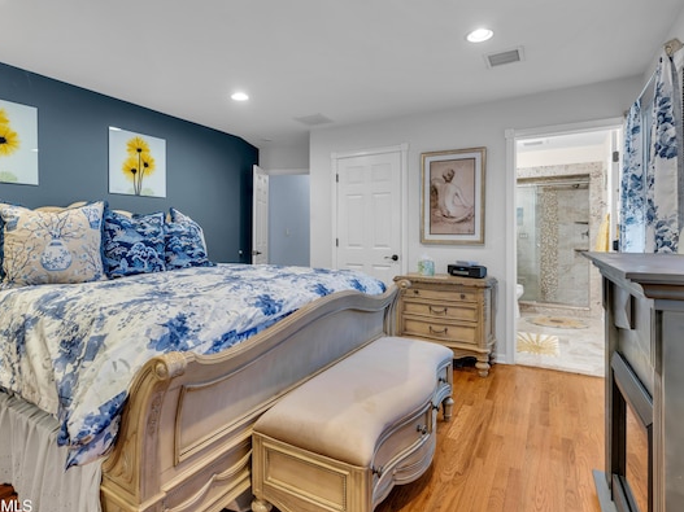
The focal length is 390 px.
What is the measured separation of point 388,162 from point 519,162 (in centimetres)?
304

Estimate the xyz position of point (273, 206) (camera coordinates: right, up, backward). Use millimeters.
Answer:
(-1022, 723, -5607)

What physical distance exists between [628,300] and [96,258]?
244 centimetres

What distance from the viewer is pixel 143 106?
141 inches

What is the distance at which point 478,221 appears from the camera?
376 centimetres

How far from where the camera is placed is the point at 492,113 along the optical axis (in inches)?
145

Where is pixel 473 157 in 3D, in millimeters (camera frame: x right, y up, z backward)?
(1230, 936, -3752)

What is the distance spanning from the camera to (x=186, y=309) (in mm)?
1411

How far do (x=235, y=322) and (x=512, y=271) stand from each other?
293 centimetres

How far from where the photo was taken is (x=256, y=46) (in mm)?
2524

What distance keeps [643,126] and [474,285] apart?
1.55 metres

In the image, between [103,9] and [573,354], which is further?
[573,354]

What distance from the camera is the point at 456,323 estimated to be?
3.47 meters

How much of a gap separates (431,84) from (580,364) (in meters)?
2.79

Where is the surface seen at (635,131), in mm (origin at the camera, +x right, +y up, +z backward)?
(1943, 830, -2705)

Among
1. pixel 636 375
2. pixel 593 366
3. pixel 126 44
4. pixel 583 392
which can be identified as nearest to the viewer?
pixel 636 375

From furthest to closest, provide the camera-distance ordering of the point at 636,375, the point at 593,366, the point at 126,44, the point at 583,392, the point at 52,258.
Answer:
the point at 593,366
the point at 583,392
the point at 126,44
the point at 52,258
the point at 636,375

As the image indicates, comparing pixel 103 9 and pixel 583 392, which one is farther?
pixel 583 392

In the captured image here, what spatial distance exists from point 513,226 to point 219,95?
114 inches

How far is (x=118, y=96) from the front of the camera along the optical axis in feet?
10.9

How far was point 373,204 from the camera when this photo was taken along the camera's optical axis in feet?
14.0

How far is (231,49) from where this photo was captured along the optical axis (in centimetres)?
256

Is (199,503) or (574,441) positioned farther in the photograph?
(574,441)
